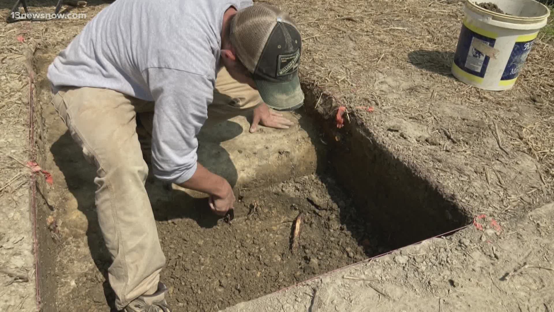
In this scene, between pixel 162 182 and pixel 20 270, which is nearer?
pixel 20 270

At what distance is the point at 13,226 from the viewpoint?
2041 mm

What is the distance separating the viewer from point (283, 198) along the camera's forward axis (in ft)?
10.1

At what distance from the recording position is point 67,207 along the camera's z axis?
259 cm

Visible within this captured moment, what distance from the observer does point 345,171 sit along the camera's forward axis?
3.13 meters

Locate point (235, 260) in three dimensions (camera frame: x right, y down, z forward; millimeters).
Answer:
(-259, 649, 2730)

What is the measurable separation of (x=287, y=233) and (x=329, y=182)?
0.54 m

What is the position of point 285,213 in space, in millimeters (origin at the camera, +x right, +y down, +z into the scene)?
(57, 400, 3059)

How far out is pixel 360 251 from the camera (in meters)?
2.87

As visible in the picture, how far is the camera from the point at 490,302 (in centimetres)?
184

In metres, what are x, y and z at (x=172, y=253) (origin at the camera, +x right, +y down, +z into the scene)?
(-0.64, 0.59, 2.69)

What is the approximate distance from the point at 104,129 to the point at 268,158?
1.19 meters

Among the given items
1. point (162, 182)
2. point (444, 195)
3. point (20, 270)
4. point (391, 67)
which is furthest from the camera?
point (391, 67)

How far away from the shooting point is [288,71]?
1798 millimetres

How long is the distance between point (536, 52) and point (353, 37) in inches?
59.4

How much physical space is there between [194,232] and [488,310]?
173 cm

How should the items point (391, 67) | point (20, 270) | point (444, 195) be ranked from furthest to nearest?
point (391, 67) > point (444, 195) > point (20, 270)

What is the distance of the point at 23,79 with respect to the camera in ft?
9.78

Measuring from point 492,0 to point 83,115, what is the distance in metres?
2.95

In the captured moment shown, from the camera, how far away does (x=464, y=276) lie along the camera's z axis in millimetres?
1934

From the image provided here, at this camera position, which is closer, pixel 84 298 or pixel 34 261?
pixel 34 261

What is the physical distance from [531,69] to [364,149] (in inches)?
64.5
